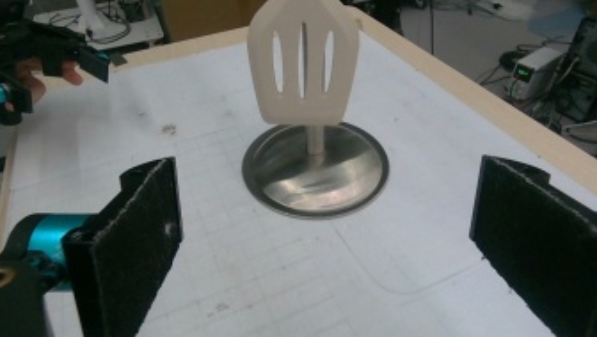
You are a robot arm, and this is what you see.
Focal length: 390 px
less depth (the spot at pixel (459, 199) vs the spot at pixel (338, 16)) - the spot at pixel (338, 16)
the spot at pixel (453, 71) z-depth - 22.1 in
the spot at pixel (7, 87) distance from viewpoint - 12.5 in
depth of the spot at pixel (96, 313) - 2.5 in
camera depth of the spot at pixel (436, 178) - 14.8 in
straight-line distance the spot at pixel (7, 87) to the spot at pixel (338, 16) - 11.2 in
